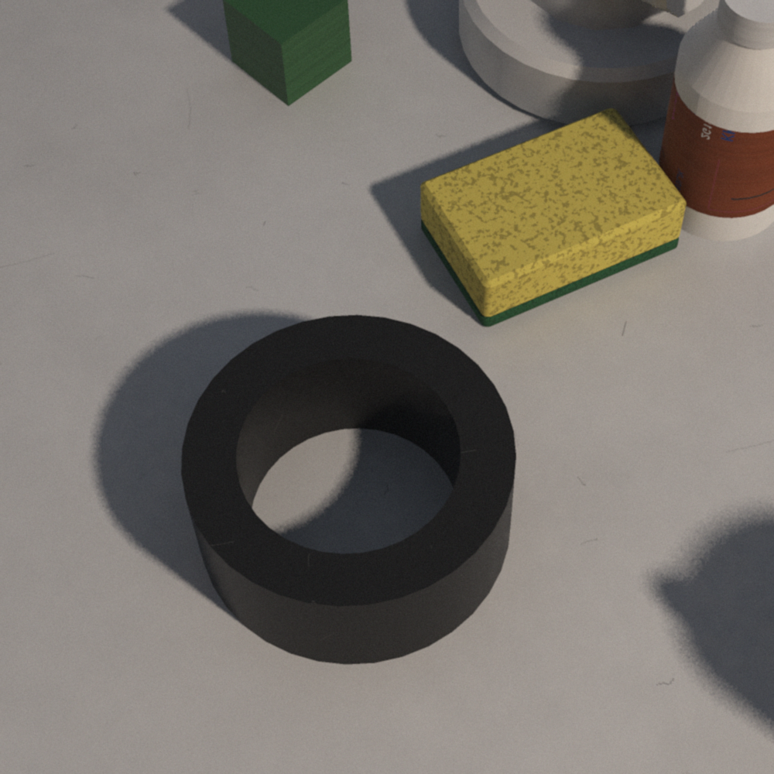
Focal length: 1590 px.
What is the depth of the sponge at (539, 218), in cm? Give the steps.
Actual size ≈ 9.3 cm
Edges: (441, 260), (660, 168)
Size in pixels = √((660 - 441)² + (260 - 168)²) = 238 px
Distance from the camera = focal length · actual size / size in pixels = 1590 · 9.3 / 238 = 62.1 cm
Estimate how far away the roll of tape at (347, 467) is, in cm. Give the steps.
Actual size ≈ 12.2 cm
Edges: (331, 662), (360, 315)
Size in pixels = √((360 - 331)² + (662 - 315)²) = 348 px
Distance from the camera = focal length · actual size / size in pixels = 1590 · 12.2 / 348 = 55.7 cm
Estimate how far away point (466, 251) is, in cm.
60.6
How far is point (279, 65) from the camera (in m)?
0.67
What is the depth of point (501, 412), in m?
0.54
